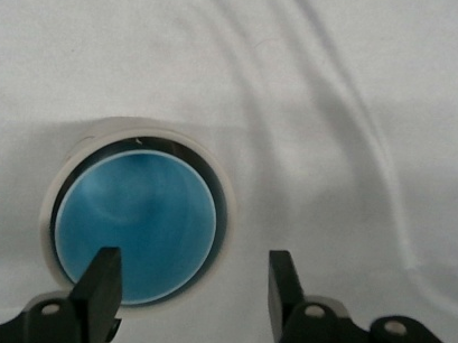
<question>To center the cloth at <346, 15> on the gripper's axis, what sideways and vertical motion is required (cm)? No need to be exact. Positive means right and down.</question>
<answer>[10, -12]</answer>
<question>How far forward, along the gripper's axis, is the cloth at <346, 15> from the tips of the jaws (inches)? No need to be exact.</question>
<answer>7</answer>
